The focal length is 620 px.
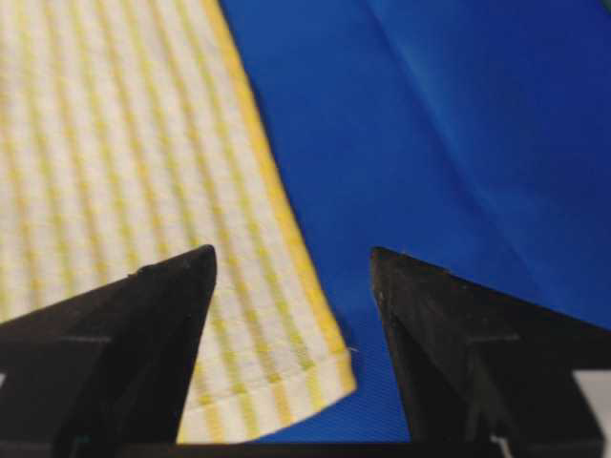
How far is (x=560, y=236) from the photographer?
11.03 inches

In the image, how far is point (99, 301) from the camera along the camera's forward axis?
0.333 ft

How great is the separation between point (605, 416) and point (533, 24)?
31.1 cm

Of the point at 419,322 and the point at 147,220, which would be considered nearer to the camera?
the point at 419,322

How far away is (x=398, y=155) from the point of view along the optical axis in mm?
298

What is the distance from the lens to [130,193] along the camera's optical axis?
11.38 inches

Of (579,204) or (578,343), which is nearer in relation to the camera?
(578,343)

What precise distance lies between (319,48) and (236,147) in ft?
0.248

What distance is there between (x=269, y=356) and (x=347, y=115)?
0.127 metres

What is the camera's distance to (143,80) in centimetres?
31.7

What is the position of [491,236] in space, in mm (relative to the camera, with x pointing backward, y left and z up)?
(-279, -85, 1)

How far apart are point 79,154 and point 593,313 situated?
0.803 ft

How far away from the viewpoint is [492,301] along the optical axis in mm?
102

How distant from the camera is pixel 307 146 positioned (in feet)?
0.988

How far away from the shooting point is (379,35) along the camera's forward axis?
33.2cm

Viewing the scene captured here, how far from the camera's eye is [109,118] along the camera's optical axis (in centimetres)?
30.7

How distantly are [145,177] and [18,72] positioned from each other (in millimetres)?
95

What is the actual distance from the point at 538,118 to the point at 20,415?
0.292m

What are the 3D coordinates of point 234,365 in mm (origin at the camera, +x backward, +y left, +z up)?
(-256, 28, -53)

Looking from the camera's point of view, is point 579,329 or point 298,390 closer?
point 579,329

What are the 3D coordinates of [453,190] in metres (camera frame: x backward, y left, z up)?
(-0.290, -0.071, 0.022)
